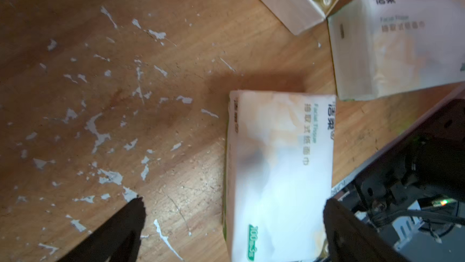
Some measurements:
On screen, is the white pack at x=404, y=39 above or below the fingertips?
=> The white pack at x=404, y=39 appears above the fingertips in the photo.
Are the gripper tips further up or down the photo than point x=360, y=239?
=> In the photo, the gripper tips appear further up.
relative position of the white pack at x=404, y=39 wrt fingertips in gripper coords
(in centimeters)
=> About 16.5 cm to the right, 6.2 cm up and 11.7 cm forward.
